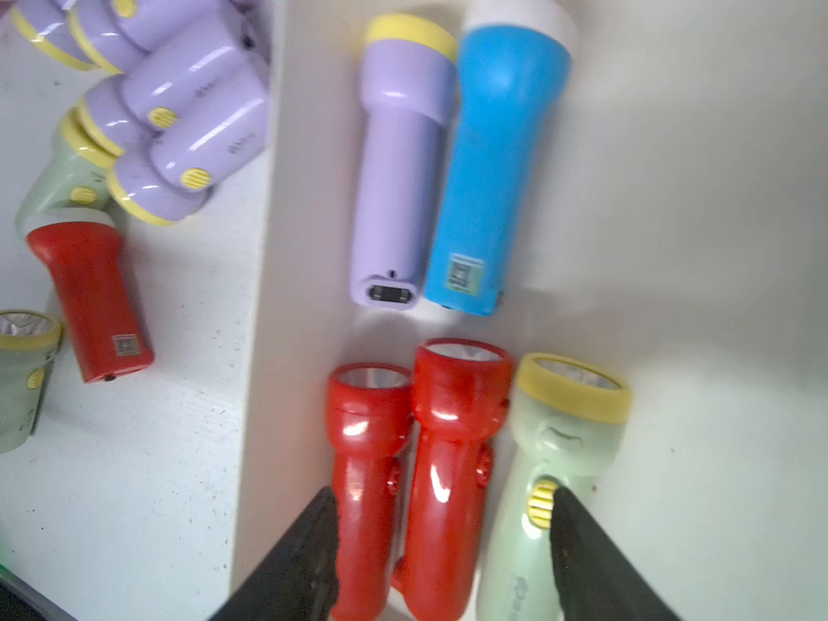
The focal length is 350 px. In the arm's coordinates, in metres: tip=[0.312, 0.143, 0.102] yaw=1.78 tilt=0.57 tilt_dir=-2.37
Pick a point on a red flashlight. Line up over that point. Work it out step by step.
Red flashlight: at (369, 408)
Going straight down, the gripper lands at: (489, 438)
Gap right in the image ≈ -0.053 m
Gap up in the image ≈ 0.009 m
Image right, in the arm's axes = (cos(yaw), sin(yaw)) = (cos(1.78), sin(1.78)) = (-0.208, 0.978)
Image up, in the arm's axes = (-sin(yaw), cos(yaw)) = (-0.978, -0.208)
Move = gap right · image right + gap up · image up = -0.053 · (-0.208, 0.978) + 0.009 · (-0.978, -0.208) = (0.002, -0.054) m
Goal = tip + move = (0.312, 0.143) + (0.002, -0.054) = (0.314, 0.089) m
Length of the move = √(0.002² + (-0.054)²) = 0.054 m
Lined up already (within 0.02 m)? 0.054 ≥ 0.02, so no
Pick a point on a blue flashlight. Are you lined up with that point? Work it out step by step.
Blue flashlight: at (514, 61)
Going straight down, the gripper lands at: (489, 438)
Gap right in the image ≈ 0.012 m
Gap up in the image ≈ 0.139 m
Image right, in the arm's axes = (cos(yaw), sin(yaw)) = (cos(1.78), sin(1.78)) = (-0.208, 0.978)
Image up, in the arm's axes = (-sin(yaw), cos(yaw)) = (-0.978, -0.208)
Move = gap right · image right + gap up · image up = 0.012 · (-0.208, 0.978) + 0.139 · (-0.978, -0.208) = (-0.138, -0.017) m
Goal = tip + move = (0.312, 0.143) + (-0.138, -0.017) = (0.174, 0.126) m
Length of the move = √((-0.138)² + (-0.017)²) = 0.139 m
Lined up (within 0.02 m)? 0.139 ≥ 0.02, so no
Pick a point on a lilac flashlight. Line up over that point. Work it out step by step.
Lilac flashlight: at (411, 53)
Going straight down, the gripper lands at: (489, 438)
Gap right in the image ≈ -0.032 m
Gap up in the image ≈ 0.152 m
Image right, in the arm's axes = (cos(yaw), sin(yaw)) = (cos(1.78), sin(1.78)) = (-0.208, 0.978)
Image up, in the arm's axes = (-sin(yaw), cos(yaw)) = (-0.978, -0.208)
Move = gap right · image right + gap up · image up = -0.032 · (-0.208, 0.978) + 0.152 · (-0.978, -0.208) = (-0.142, -0.063) m
Goal = tip + move = (0.312, 0.143) + (-0.142, -0.063) = (0.170, 0.080) m
Length of the move = √((-0.142)² + (-0.063)²) = 0.155 m
Lined up already (within 0.02 m)? 0.155 ≥ 0.02, so no
